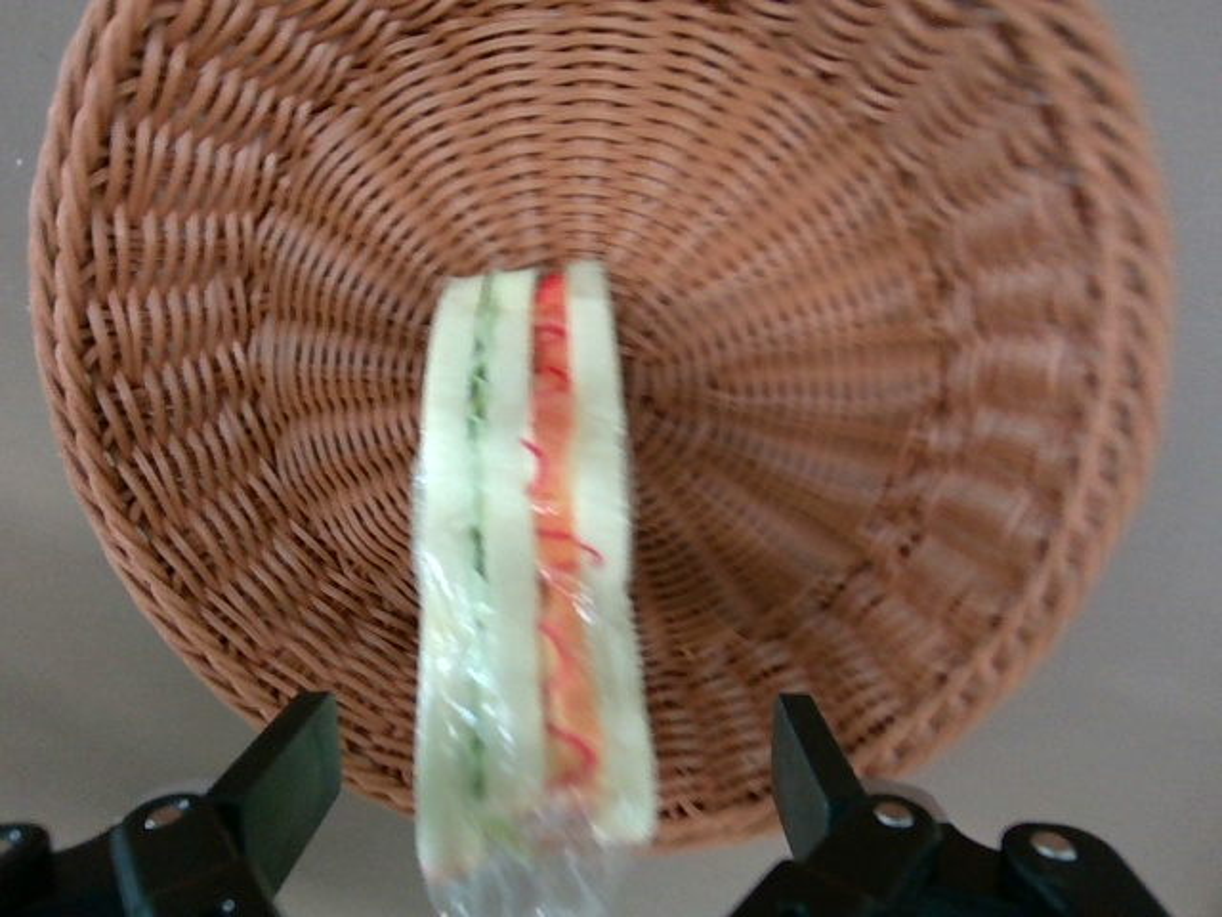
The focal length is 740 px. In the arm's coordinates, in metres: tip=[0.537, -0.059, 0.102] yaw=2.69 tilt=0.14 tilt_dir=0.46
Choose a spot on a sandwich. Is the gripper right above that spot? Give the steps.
Sandwich: pixel (526, 648)
Spot straight below the gripper: (561, 705)
Gap right in the picture ~ -0.008 m
Gap up in the picture ~ 0.014 m
Picture right, in the arm's axes = (cos(yaw), sin(yaw)) = (cos(2.69), sin(2.69)) = (-0.900, 0.436)
Picture up, in the arm's axes = (-sin(yaw), cos(yaw)) = (-0.436, -0.900)
Move = gap right * picture right + gap up * picture up = -0.008 * (-0.900, 0.436) + 0.014 * (-0.436, -0.900) = (0.001, -0.016) m
Target = tip + move = (0.537, -0.059) + (0.001, -0.016) = (0.538, -0.075) m
Distance to move = sqrt(0.001**2 + (-0.016)**2) = 0.016 m
Lined up (within 0.02 m)? 0.016 < 0.02, so yes
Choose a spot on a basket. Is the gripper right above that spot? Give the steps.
Basket: pixel (898, 383)
Spot straight below the gripper: (561, 705)
Gap right in the picture ~ 0.092 m
Gap up in the picture ~ 0.058 m
Picture right, in the arm's axes = (cos(yaw), sin(yaw)) = (cos(2.69), sin(2.69)) = (-0.900, 0.436)
Picture up, in the arm's axes = (-sin(yaw), cos(yaw)) = (-0.436, -0.900)
Move = gap right * picture right + gap up * picture up = 0.092 * (-0.900, 0.436) + 0.058 * (-0.436, -0.900) = (-0.108, -0.012) m
Target = tip + move = (0.537, -0.059) + (-0.108, -0.012) = (0.429, -0.071) m
Distance to move = sqrt((-0.108)**2 + (-0.012)**2) = 0.109 m
Lined up (within 0.02 m)? 0.109 >= 0.02, so no
